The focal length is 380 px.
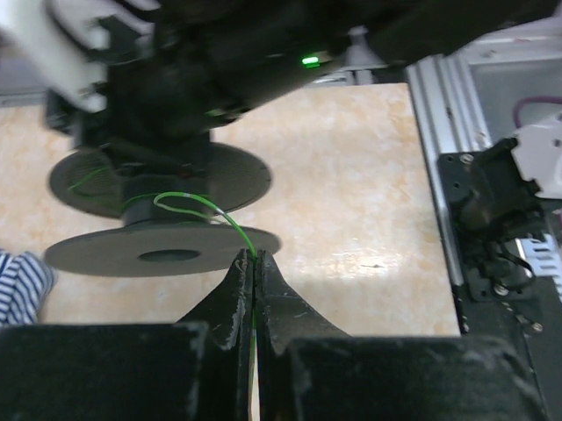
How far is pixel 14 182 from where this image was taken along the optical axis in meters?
0.531

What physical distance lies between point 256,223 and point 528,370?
1.159 ft

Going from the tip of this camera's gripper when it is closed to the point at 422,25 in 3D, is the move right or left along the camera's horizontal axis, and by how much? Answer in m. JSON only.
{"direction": "right", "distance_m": 0.058}

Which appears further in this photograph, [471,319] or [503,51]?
[503,51]

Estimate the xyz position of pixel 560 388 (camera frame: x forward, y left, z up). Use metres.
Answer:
(0.425, -0.299, -0.192)

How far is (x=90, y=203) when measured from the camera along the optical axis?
1.101 feet

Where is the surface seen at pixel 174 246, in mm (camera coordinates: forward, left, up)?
(291, 84, -28)

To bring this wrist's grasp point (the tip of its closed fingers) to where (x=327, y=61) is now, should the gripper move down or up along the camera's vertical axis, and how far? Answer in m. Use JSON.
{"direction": "up", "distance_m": 0.081}

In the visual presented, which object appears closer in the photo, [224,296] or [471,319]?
[224,296]

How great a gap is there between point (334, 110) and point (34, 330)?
1.884 ft

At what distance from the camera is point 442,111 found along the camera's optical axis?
0.568m

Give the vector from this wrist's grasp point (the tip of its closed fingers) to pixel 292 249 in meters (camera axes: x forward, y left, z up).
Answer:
(0.343, -0.024, -0.031)

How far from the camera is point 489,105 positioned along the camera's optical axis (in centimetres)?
57.1

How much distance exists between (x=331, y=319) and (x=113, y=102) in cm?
36.1

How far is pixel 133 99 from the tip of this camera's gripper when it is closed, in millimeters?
107

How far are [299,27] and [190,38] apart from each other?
0.165 feet

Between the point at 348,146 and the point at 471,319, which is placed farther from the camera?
the point at 348,146

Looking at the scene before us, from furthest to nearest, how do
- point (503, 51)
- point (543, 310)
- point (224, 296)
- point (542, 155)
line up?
point (503, 51) > point (543, 310) > point (542, 155) > point (224, 296)

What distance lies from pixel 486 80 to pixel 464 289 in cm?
32.8

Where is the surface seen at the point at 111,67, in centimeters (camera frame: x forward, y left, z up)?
(18.4, 8.5, 7.2)

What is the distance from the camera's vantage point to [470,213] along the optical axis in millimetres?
466

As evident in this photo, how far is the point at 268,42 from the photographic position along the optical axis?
5.98 inches

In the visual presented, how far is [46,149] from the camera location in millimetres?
553

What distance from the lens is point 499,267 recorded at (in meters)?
0.462

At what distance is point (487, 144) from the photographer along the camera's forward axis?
544mm

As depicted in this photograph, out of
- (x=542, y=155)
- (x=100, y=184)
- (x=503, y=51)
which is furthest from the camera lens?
(x=503, y=51)

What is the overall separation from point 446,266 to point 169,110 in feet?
1.359
